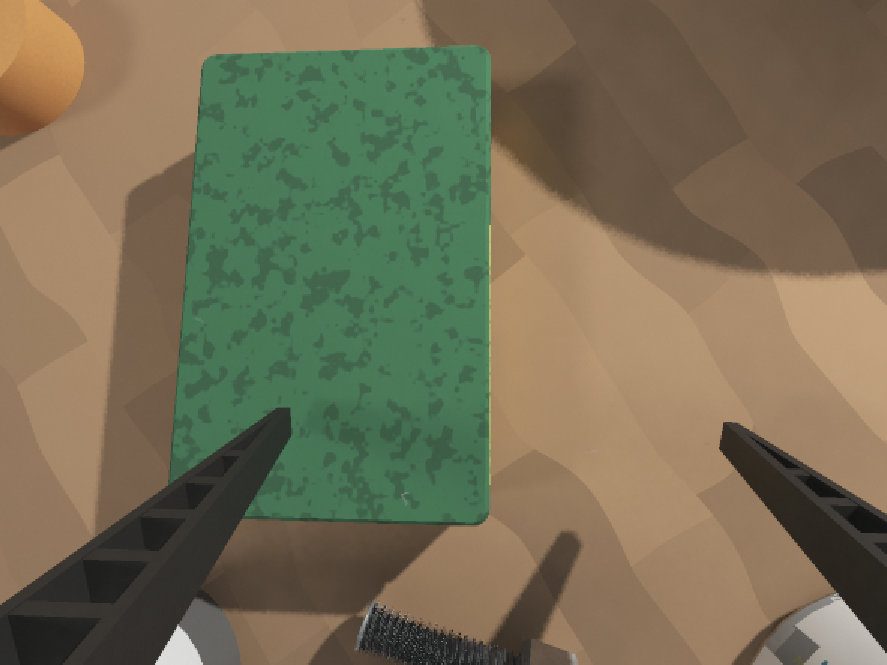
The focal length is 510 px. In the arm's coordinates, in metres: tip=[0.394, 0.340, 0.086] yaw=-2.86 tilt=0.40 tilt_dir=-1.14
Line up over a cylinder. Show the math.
Cylinder: pixel (21, 57)
Where the gripper would land: (502, 415)
Error right in the picture: about -0.136 m
Error up in the picture: about 0.094 m
Picture right, in the arm's axes = (cos(yaw), sin(yaw)) = (cos(-2.86), sin(-2.86)) = (-0.961, -0.278)
Picture up, in the arm's axes = (-sin(yaw), cos(yaw)) = (0.278, -0.961)
Move = error right * picture right + error up * picture up = -0.136 * (-0.961, -0.278) + 0.094 * (0.278, -0.961) = (0.157, -0.053) m
Goal = tip + move = (0.394, 0.340) + (0.157, -0.053) = (0.551, 0.287) m
Length of the move = sqrt(0.157^2 + (-0.053)^2) = 0.166 m
Already lined up (within 0.02 m)? 0.166 >= 0.02, so no
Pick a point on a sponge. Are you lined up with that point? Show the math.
Sponge: pixel (344, 281)
Where the gripper would land: (502, 415)
Error right in the picture: about -0.038 m
Error up in the picture: about 0.031 m
Picture right, in the arm's axes = (cos(yaw), sin(yaw)) = (cos(-2.86), sin(-2.86)) = (-0.961, -0.278)
Picture up, in the arm's axes = (-sin(yaw), cos(yaw)) = (0.278, -0.961)
Move = error right * picture right + error up * picture up = -0.038 * (-0.961, -0.278) + 0.031 * (0.278, -0.961) = (0.045, -0.019) m
Goal = tip + move = (0.394, 0.340) + (0.045, -0.019) = (0.439, 0.321) m
Length of the move = sqrt(0.045^2 + (-0.019)^2) = 0.049 m
Lined up (within 0.02 m)? 0.049 >= 0.02, so no
